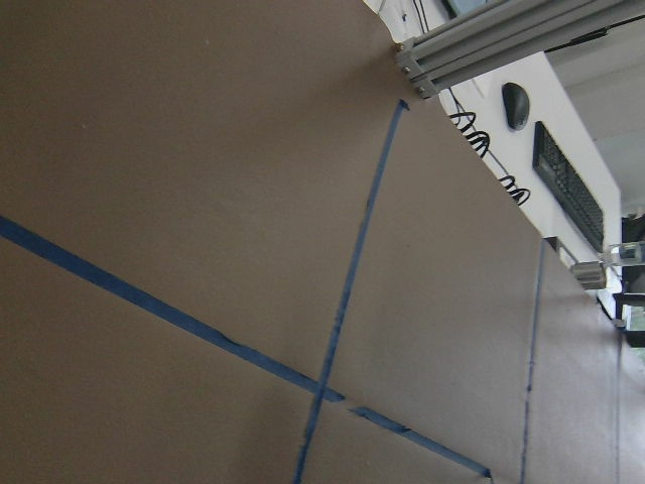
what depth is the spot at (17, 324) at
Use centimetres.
Looks like 25.8 cm.
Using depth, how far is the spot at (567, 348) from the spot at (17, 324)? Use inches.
About 32.7 in.
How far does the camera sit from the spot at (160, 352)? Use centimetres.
The spot at (160, 352) sits about 31.2 cm away.
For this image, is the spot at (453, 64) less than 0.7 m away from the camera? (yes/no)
Yes.
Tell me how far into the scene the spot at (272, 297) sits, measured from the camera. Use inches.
Its depth is about 15.1 in.
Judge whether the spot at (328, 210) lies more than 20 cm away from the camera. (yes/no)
Yes.
